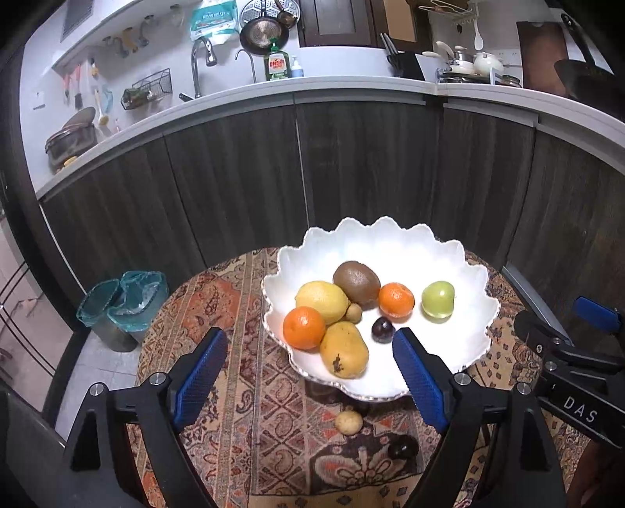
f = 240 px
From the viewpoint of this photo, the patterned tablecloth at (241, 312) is 33.6 cm away.
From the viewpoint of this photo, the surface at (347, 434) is 18.4 cm away.
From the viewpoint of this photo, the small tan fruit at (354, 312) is 28.8 cm away.
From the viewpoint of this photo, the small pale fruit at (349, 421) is 18.6 cm away.
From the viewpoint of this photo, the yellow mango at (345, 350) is 22.1 cm away.
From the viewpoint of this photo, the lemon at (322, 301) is 27.0 cm away.
